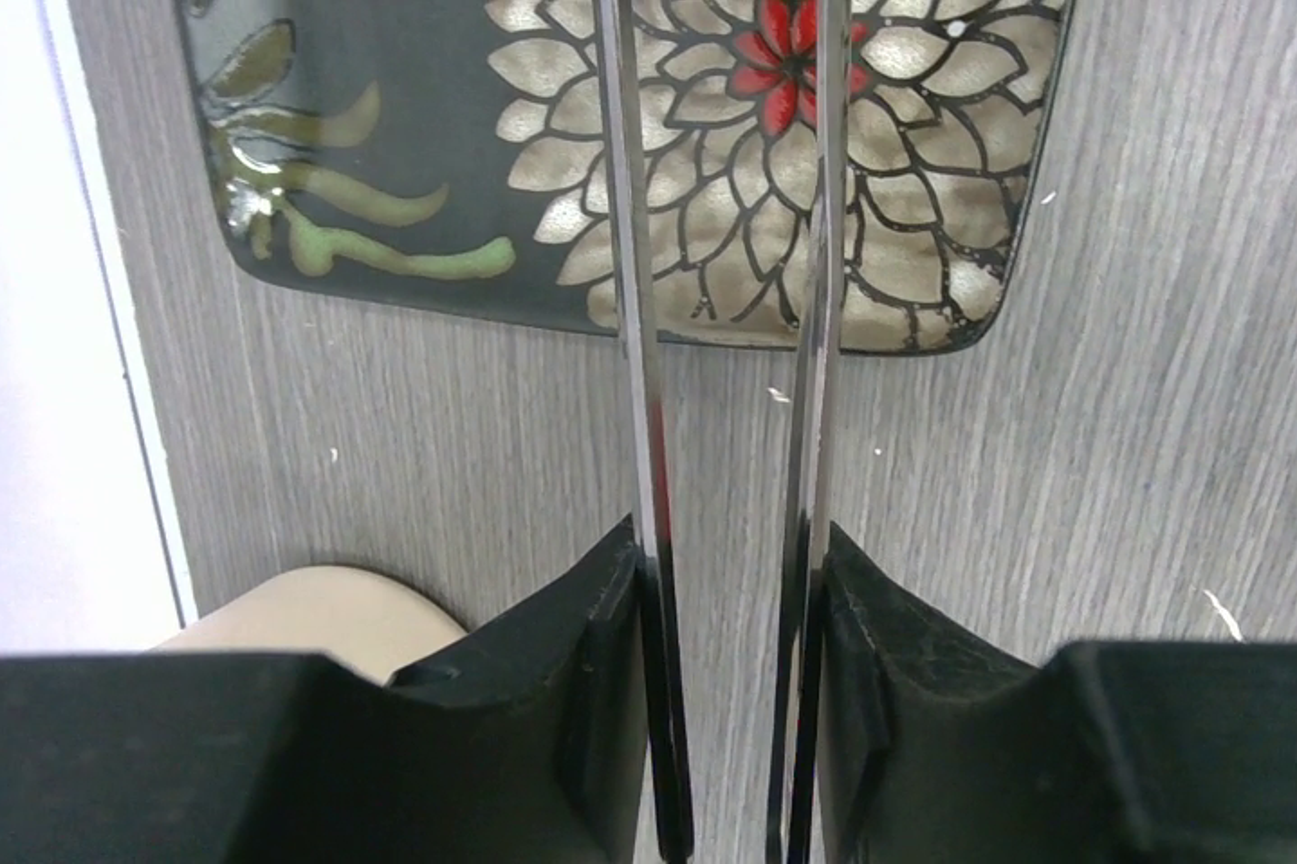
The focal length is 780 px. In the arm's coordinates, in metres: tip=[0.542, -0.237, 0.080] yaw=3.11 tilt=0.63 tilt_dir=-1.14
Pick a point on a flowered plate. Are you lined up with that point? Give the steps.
Flowered plate: pixel (401, 114)
Where the gripper would land if lowered straight down: (799, 440)
Error right in the image ≈ -0.096 m
Error up in the image ≈ 0.078 m
Image right, in the arm's axes = (cos(yaw), sin(yaw)) = (cos(3.11), sin(3.11)) = (-1.000, 0.032)
Image up, in the arm's axes = (-sin(yaw), cos(yaw)) = (-0.032, -1.000)
Move = error right × image right + error up × image up = -0.096 × (-1.000, 0.032) + 0.078 × (-0.032, -1.000) = (0.094, -0.081) m
Goal = tip + move = (0.542, -0.237) + (0.094, -0.081) = (0.636, -0.318) m
Distance to move = √(0.094² + (-0.081)²) = 0.124 m
Lined up (within 0.02 m)? 0.124 ≥ 0.02, so no
